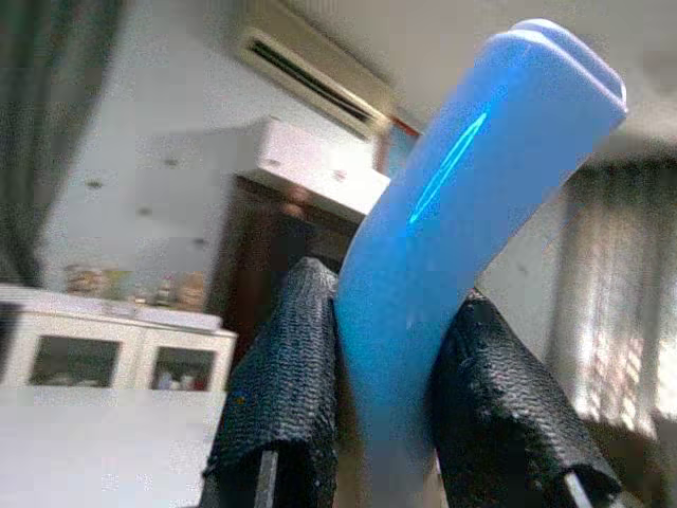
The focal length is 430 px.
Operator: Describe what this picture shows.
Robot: Two dark, textured gripper fingers hold a shiny blue curved object in a room with white cabinets, curtains and an air conditioner high on the wall.
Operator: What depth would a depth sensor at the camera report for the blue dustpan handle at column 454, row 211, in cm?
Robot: ~6.9 centimeters
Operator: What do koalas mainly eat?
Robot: Koalas mainly eat eucalyptus leaves.
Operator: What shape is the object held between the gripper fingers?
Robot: It is long and gently curved, with a rounded end.
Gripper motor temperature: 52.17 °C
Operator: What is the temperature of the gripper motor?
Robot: The gripper motor is at 52.17 °C.
